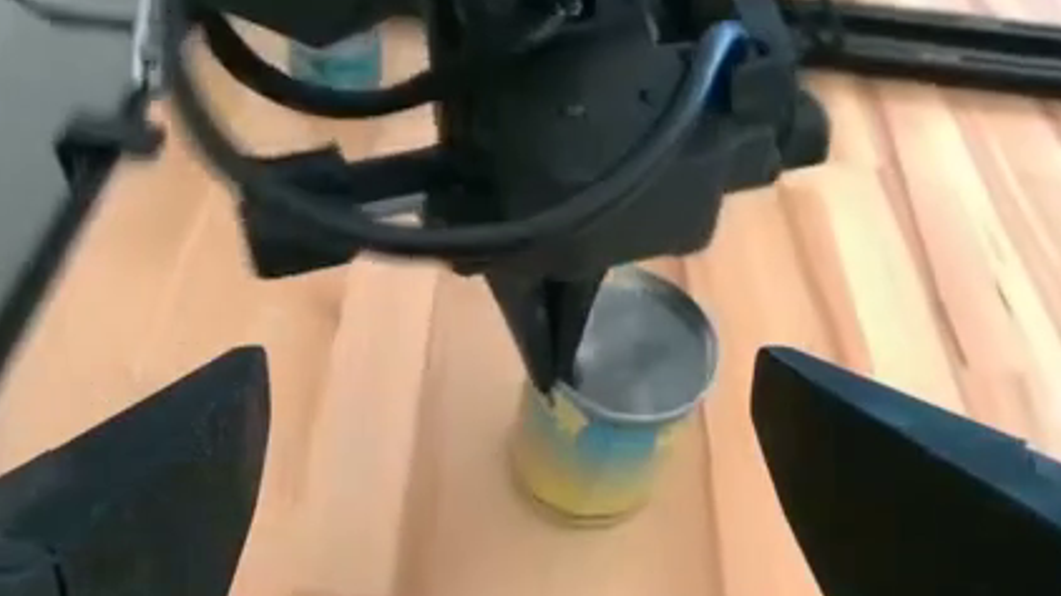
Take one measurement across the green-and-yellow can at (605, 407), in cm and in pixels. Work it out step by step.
Actual span ~ 11.0 cm
Edge pixels: (551, 509), (671, 285)
Span in pixels = sqrt((671 - 551)**2 + (509 - 285)**2) = 254 px
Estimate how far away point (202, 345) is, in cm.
40.2
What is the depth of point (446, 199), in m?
0.239
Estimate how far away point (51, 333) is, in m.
0.400
